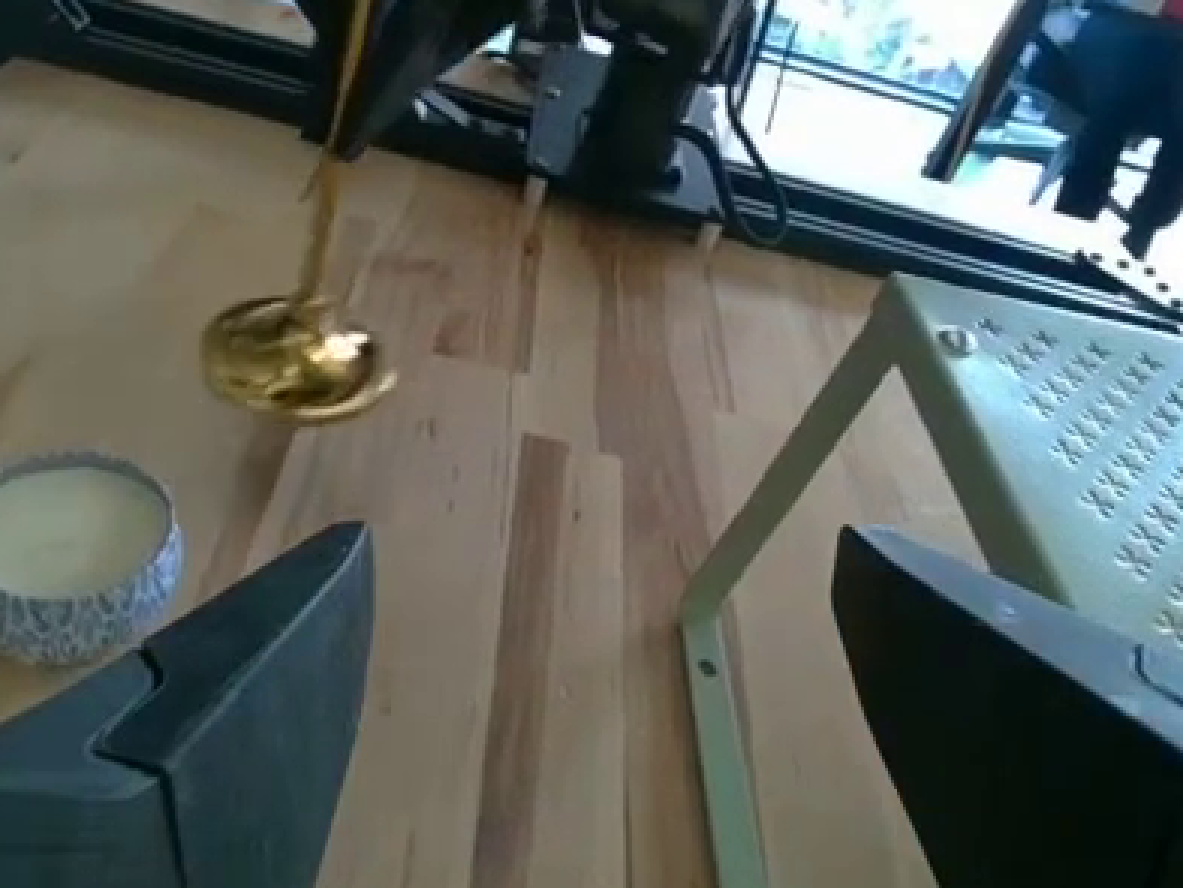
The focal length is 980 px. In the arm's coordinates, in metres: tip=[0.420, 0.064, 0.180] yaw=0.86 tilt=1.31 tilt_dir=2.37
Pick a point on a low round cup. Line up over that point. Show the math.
Low round cup: pixel (52, 630)
Where the gripper would land: below the image
Gap right in the image ≈ -0.110 m
Gap up in the image ≈ 0.097 m
Image right, in the arm's axes = (cos(yaw), sin(yaw)) = (cos(0.86), sin(0.86)) = (0.652, 0.758)
Image up, in the arm's axes = (-sin(yaw), cos(yaw)) = (-0.758, 0.652)
Move = gap right × image right + gap up × image up = -0.110 × (0.652, 0.758) + 0.097 × (-0.758, 0.652) = (-0.145, -0.020) m
New position = tip + move = (0.420, 0.064) + (-0.145, -0.020) = (0.275, 0.044) m
Length of the move = √((-0.145)² + (-0.020)²) = 0.146 m
Lined up to begin with (within 0.02 m)? 0.146 ≥ 0.02, so no
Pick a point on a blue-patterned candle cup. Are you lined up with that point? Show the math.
Blue-patterned candle cup: pixel (67, 540)
Where the gripper would land: below the image
Gap right in the image ≈ -0.116 m
Gap up in the image ≈ 0.126 m
Image right, in the arm's axes = (cos(yaw), sin(yaw)) = (cos(0.86), sin(0.86)) = (0.652, 0.758)
Image up, in the arm's axes = (-sin(yaw), cos(yaw)) = (-0.758, 0.652)
Move = gap right × image right + gap up × image up = -0.116 × (0.652, 0.758) + 0.126 × (-0.758, 0.652) = (-0.171, -0.006) m
New position = tip + move = (0.420, 0.064) + (-0.171, -0.006) = (0.249, 0.058) m
Length of the move = √((-0.171)² + (-0.006)²) = 0.171 m
Lined up (within 0.02 m)? 0.171 ≥ 0.02, so no
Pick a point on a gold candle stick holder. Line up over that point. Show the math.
Gold candle stick holder: pixel (266, 374)
Where the gripper would land: below the image
Gap right in the image ≈ -0.082 m
Gap up in the image ≈ 0.235 m
Image right, in the arm's axes = (cos(yaw), sin(yaw)) = (cos(0.86), sin(0.86)) = (0.652, 0.758)
Image up, in the arm's axes = (-sin(yaw), cos(yaw)) = (-0.758, 0.652)
Move = gap right × image right + gap up × image up = -0.082 × (0.652, 0.758) + 0.235 × (-0.758, 0.652) = (-0.232, 0.091) m
New position = tip + move = (0.420, 0.064) + (-0.232, 0.091) = (0.188, 0.155) m
Length of the move = √((-0.232)² + 0.091²) = 0.249 m
Lined up to begin with (within 0.02 m)? 0.249 ≥ 0.02, so no
